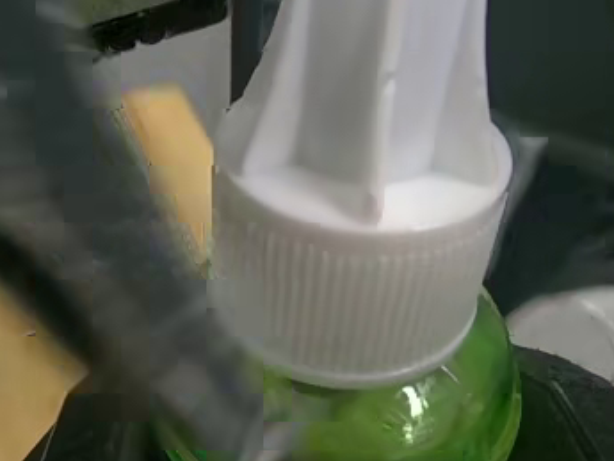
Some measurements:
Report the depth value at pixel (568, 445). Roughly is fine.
Maybe 3 in.
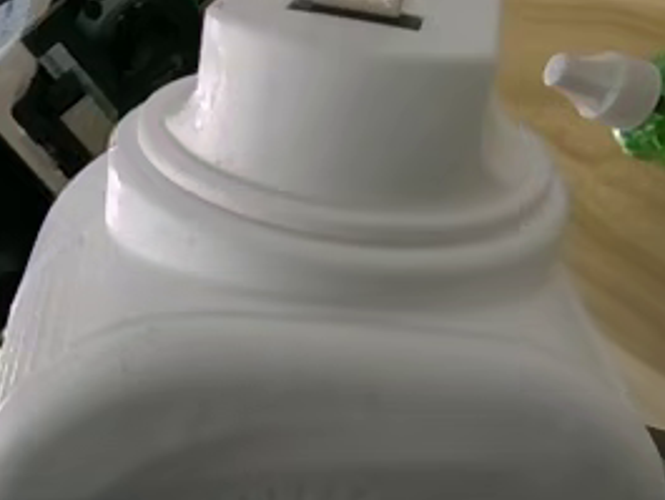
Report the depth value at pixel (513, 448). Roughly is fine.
Maybe 3 in.
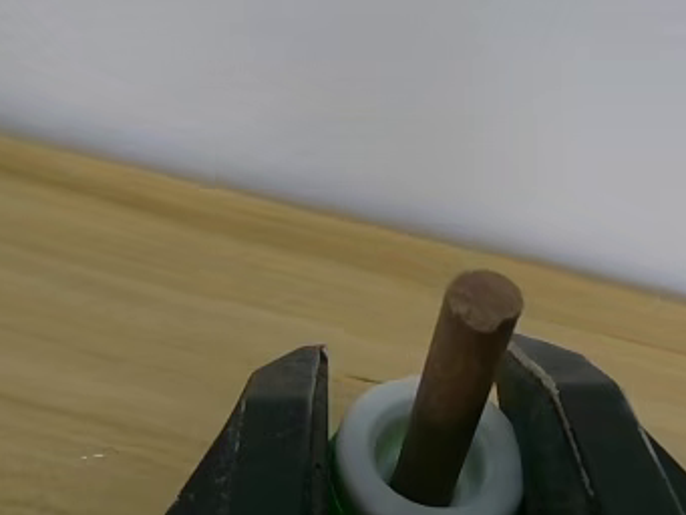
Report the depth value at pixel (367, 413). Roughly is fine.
Maybe 3 in.
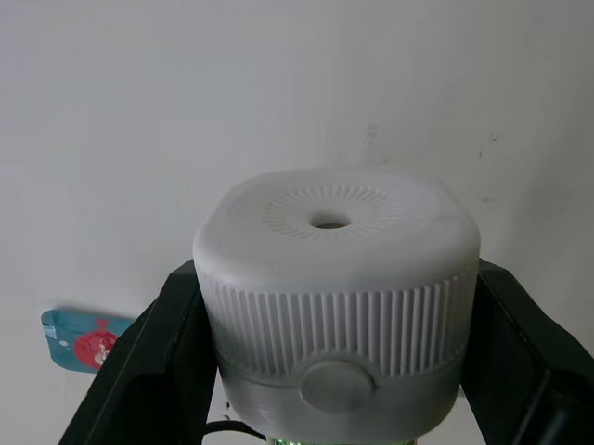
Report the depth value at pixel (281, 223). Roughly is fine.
Maybe 3 in.
